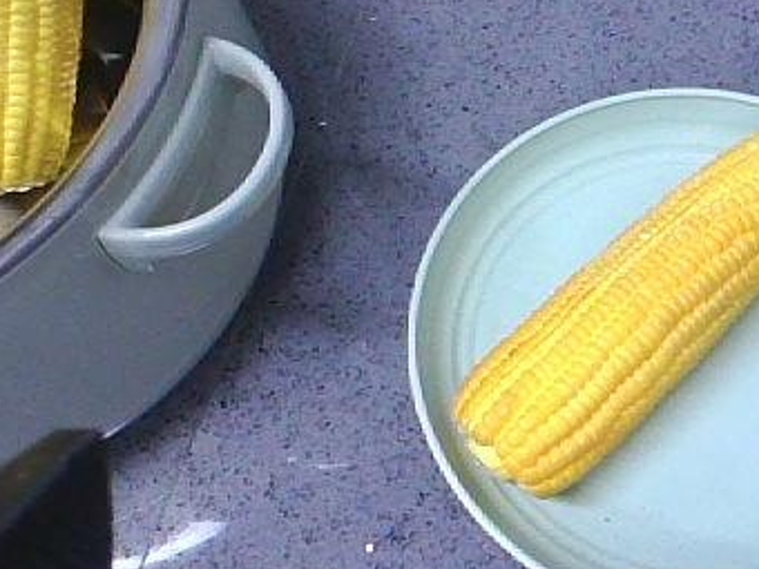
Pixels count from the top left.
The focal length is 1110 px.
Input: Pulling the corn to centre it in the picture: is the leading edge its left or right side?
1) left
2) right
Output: 1) left
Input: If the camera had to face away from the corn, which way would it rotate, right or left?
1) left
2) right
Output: 1) left
